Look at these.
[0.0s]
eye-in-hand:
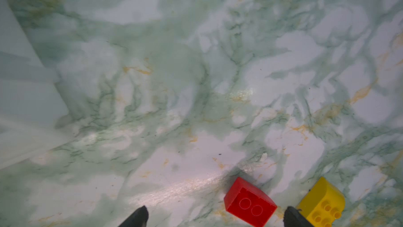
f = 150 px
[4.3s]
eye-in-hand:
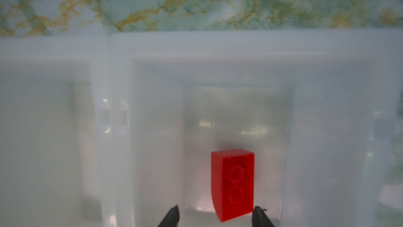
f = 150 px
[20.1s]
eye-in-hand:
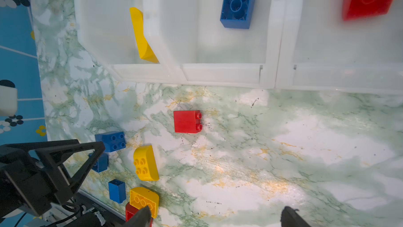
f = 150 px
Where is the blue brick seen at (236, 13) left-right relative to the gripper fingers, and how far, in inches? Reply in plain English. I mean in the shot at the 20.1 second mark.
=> My estimate is 1.1 inches to the right.
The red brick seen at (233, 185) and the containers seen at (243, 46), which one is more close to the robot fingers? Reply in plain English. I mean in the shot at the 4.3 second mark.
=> The nearer one: the red brick.
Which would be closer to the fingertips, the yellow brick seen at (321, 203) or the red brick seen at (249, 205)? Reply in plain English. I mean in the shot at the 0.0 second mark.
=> The red brick is nearer.
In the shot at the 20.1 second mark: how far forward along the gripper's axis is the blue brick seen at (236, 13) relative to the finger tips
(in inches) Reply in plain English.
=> 5.7 inches ahead.
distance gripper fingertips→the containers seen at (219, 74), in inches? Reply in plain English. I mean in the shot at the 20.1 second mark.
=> Close to 5.2 inches.
